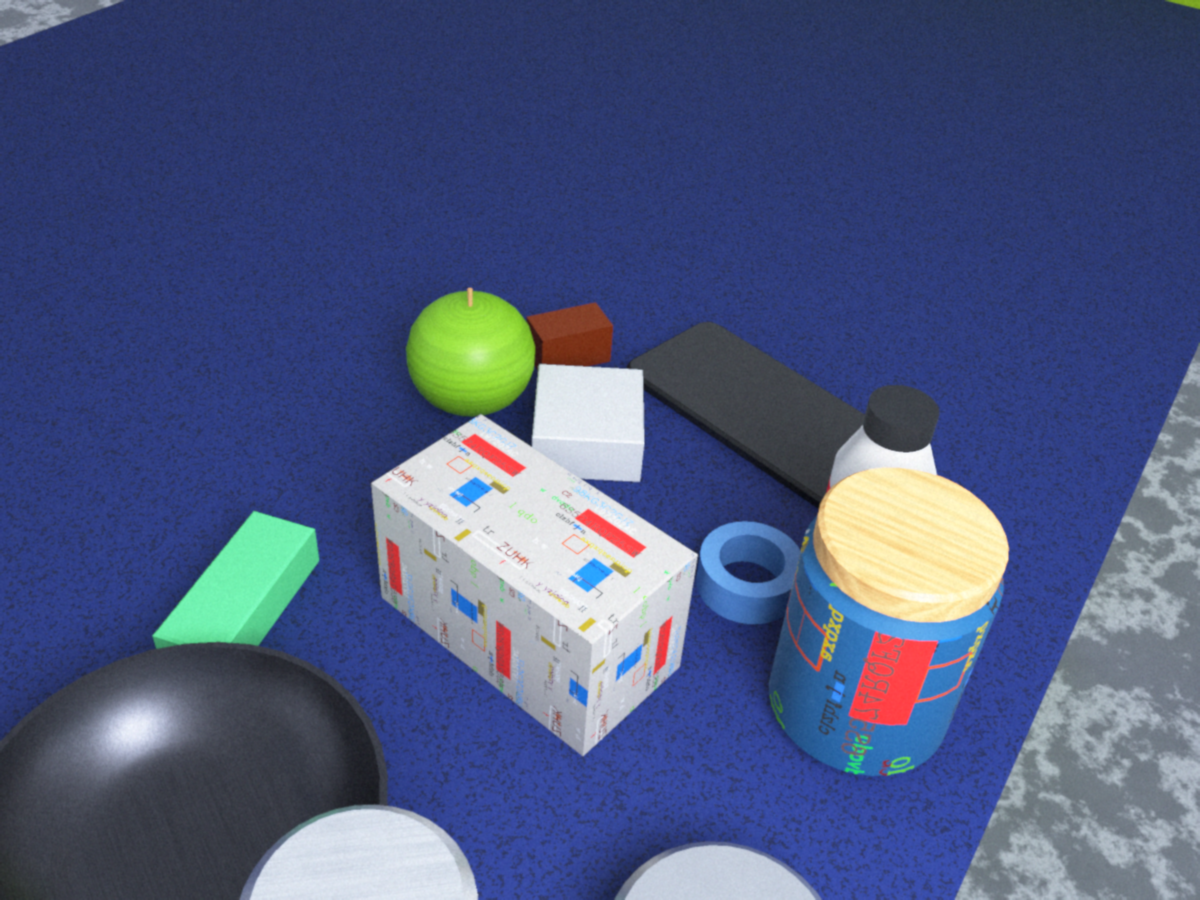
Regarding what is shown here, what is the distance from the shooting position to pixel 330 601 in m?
0.569

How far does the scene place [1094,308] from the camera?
0.796 metres

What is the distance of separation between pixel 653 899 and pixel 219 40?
0.859 m

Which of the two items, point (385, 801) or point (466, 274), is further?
point (466, 274)

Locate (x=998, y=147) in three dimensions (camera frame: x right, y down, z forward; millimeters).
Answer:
(319, -242, 963)

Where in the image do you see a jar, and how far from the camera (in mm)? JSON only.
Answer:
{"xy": [886, 619], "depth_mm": 450}

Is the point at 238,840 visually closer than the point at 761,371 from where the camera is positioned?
Yes

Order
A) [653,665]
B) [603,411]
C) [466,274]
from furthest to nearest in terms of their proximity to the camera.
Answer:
1. [466,274]
2. [603,411]
3. [653,665]

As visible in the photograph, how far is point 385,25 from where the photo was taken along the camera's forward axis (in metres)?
1.073

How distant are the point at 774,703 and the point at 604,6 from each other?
80.9 cm

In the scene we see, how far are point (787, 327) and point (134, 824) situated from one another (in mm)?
472

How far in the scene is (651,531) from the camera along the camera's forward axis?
509mm

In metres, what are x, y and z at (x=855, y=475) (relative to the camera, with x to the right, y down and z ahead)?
(0.103, 0.010, 0.486)

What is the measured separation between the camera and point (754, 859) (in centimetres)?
44.3

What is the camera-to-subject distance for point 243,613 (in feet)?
1.738

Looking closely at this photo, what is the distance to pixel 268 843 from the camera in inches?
18.51

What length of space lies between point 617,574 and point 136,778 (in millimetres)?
211

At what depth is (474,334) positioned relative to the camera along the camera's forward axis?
2.077ft
